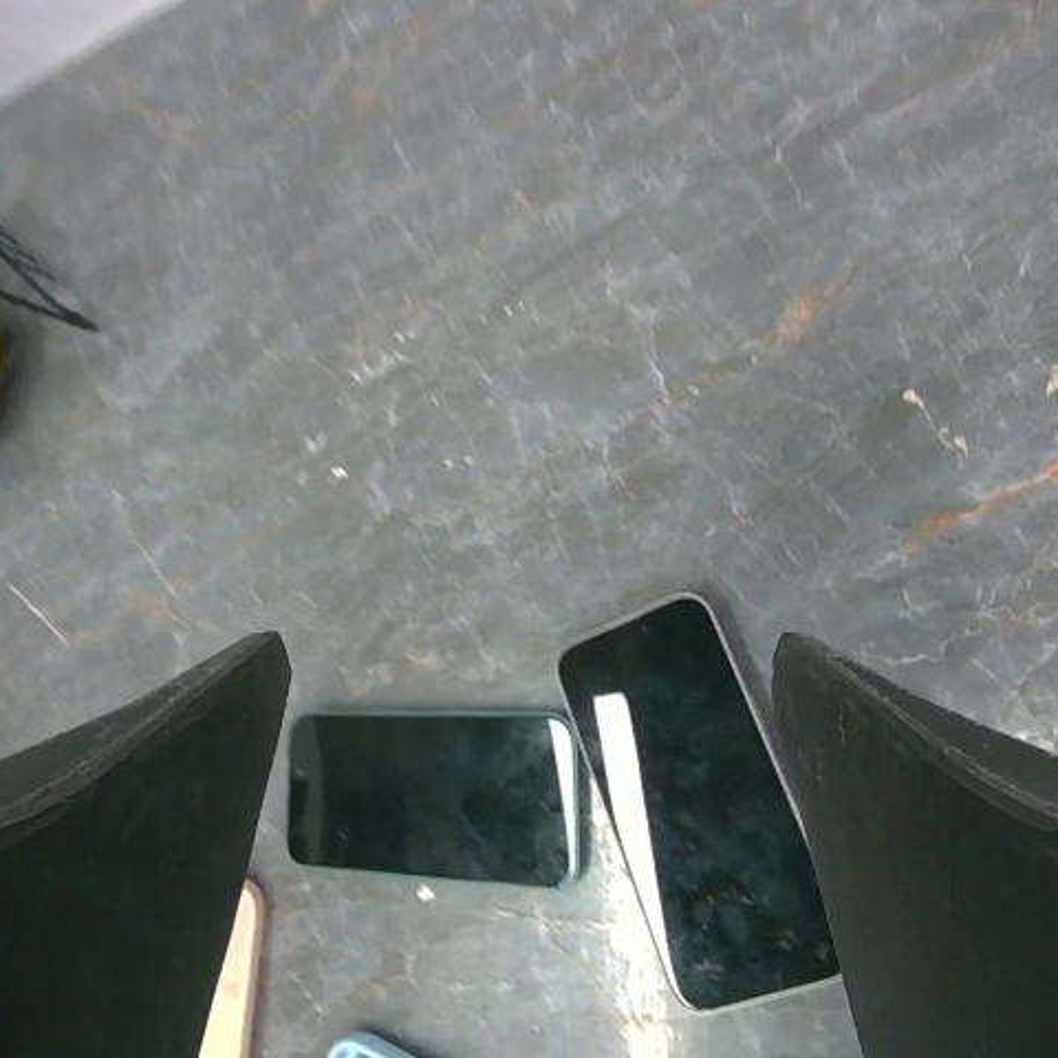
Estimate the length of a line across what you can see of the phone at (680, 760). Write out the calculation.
Actual size ≈ 14.4 cm
Edge pixels: (626, 619), (768, 992)
Size in pixels = √((768 − 626)² + (992 − 619)²) = 399 px
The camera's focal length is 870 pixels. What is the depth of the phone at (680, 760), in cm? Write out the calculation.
Depth = focal length × actual size / size in pixels = 870 × 14.4 / 399 = 31.4 cm
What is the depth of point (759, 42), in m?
0.38
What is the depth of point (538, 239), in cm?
40.7
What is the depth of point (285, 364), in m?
0.46
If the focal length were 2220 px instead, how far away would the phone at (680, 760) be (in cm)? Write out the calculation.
Depth = focal length × actual size / size in pixels = 2220 × 14.4 / 399 = 80.1 cm
